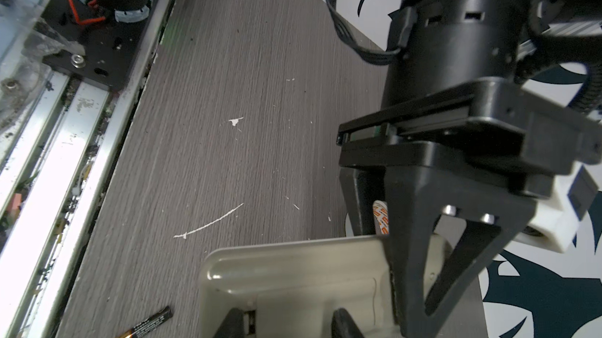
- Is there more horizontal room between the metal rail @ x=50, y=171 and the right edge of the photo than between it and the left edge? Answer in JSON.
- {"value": "yes"}
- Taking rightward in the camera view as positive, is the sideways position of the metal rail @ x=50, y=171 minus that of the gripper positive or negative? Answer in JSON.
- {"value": "negative"}
